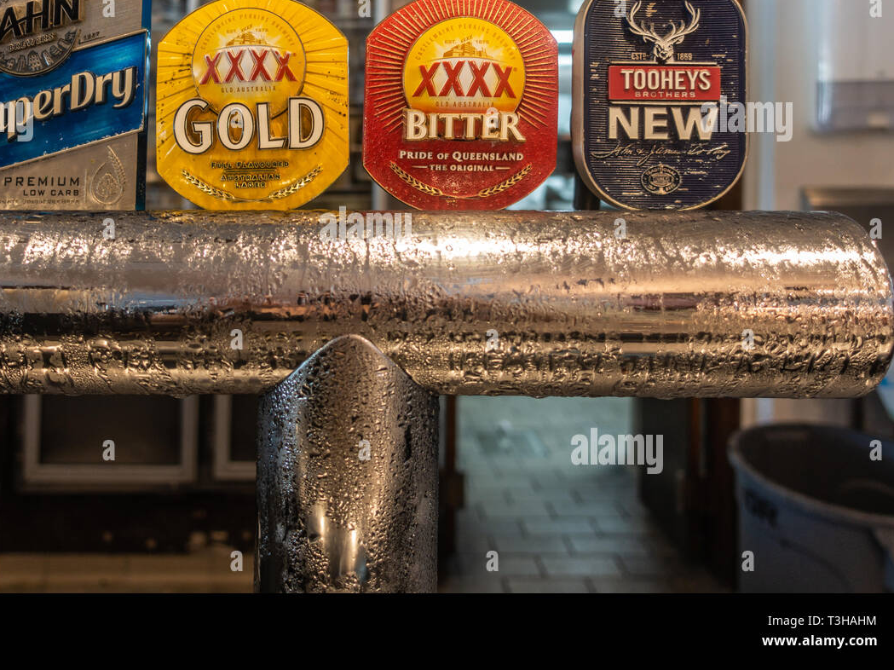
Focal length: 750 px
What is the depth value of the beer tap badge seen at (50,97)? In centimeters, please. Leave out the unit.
39.9
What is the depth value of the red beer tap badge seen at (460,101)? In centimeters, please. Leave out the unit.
40.3
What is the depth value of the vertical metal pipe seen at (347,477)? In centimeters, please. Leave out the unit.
32.9
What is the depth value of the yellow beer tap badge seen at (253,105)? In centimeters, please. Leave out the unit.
40.9
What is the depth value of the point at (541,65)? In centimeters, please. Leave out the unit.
40.8
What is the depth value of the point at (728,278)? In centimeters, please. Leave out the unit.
33.2
